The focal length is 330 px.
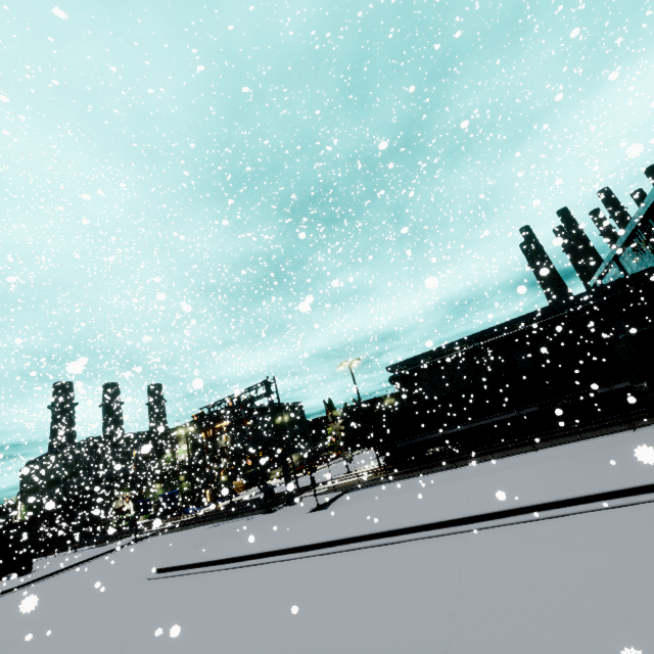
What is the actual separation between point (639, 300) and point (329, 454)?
6018cm

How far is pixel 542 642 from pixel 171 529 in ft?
109

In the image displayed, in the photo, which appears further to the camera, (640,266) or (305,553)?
(640,266)

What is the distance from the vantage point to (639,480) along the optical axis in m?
8.28

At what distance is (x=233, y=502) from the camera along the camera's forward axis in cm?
3834

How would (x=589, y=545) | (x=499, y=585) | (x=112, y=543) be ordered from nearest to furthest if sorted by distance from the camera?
(x=499, y=585)
(x=589, y=545)
(x=112, y=543)

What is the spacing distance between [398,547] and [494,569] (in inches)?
134

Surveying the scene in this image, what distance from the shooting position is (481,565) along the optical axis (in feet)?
22.9

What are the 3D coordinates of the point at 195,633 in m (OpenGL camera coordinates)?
(-3.10, -7.24, -7.73)

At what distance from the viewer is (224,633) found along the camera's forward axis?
24.0ft

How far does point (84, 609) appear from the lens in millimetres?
12547

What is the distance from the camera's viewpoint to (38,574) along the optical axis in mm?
24359

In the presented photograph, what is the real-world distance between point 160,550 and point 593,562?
2389cm

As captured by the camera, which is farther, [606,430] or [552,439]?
[552,439]

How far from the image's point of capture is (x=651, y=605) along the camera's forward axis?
449 cm

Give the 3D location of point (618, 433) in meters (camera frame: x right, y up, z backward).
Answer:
(13.75, -5.03, -15.41)

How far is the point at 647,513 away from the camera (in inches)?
280

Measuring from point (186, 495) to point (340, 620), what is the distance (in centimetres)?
5463

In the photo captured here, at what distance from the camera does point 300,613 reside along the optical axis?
718 centimetres

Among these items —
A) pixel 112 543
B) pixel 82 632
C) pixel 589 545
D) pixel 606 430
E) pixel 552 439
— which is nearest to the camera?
pixel 589 545

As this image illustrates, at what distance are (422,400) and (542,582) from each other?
3795 cm

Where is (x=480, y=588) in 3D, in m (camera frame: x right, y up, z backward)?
(2.88, -4.90, -6.13)

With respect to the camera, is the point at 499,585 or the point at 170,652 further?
the point at 170,652
